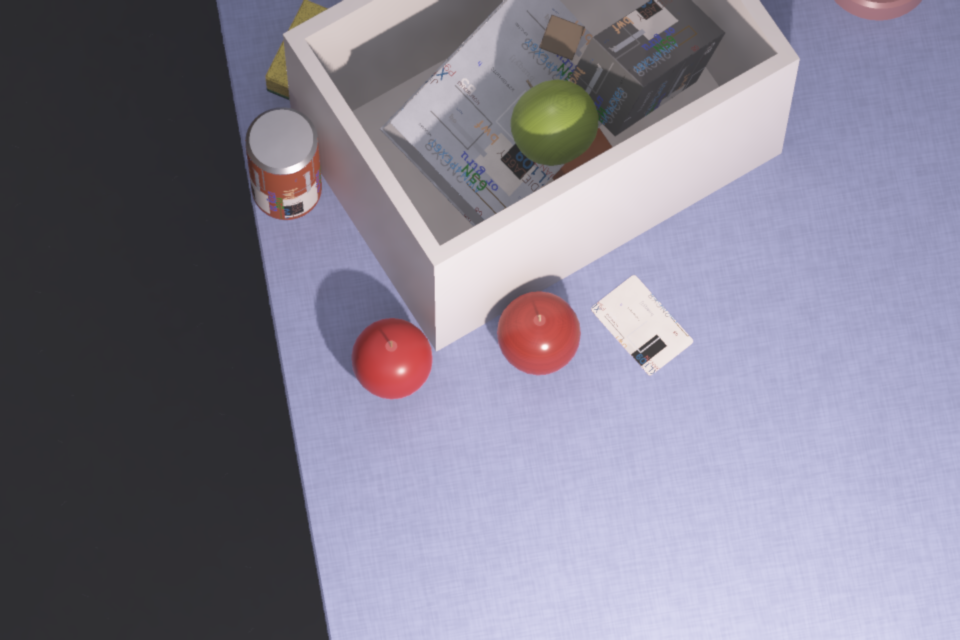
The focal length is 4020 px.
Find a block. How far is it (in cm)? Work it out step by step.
Pixel: (561, 37)
Edges: (545, 31), (578, 43)
Size in pixels = √((578 − 545)² + (43 − 31)²) = 35 px
Physical size ≈ 3.2 cm
Distance = focal length × physical size ÷ size in pixels = 4020 × 3.2 ÷ 35 = 367.5 cm
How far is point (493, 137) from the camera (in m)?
3.631
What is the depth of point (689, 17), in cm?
365.7
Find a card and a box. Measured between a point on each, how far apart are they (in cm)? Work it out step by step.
Card: at (642, 325), depth ≈ 372.3 cm
Box: at (646, 60), depth ≈ 360.8 cm
Gap across the image ≈ 23.8 cm
Depth gap = 372.3 − 360.8 = 11.5 cm
Straight-line distance = √(gap across the image² + depth gap²) = √(23.8² + 11.5²) = 26.4 cm
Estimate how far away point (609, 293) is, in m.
3.734
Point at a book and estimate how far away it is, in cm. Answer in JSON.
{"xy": [479, 110], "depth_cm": 363.1}
